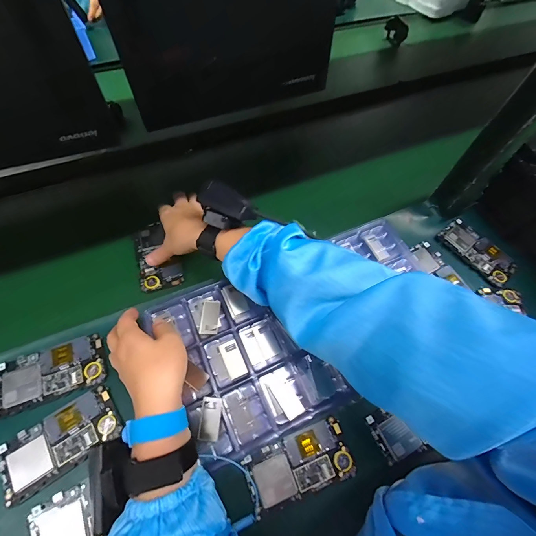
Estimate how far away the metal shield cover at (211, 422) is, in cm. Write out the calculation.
Endpoints: (212, 397), (208, 442)
True size ≈ 5.2 cm
Size in the image = √((212 − 208)² + (442 − 397)²) = 45 px
Focal length ≈ 290 px
Distance = focal length × true size ÷ size in the image = 290 × 5.2 ÷ 45 = 33.5 cm
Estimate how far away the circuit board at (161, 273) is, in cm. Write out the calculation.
Endpoints: (149, 225), (164, 288)
True size ≈ 10.5 cm
Size in the image = √((164 − 149)² + (288 − 225)²) = 65 px
Distance = focal length × true size ÷ size in the image = 290 × 10.5 ÷ 65 = 46.8 cm
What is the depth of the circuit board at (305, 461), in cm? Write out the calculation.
Endpoints: (249, 489), (346, 445)
True size ≈ 12.6 cm
Size in the image = √((346 − 249)² + (489 − 445)²) = 107 px
Distance = focal length × true size ÷ size in the image = 290 × 12.6 ÷ 107 = 34.1 cm
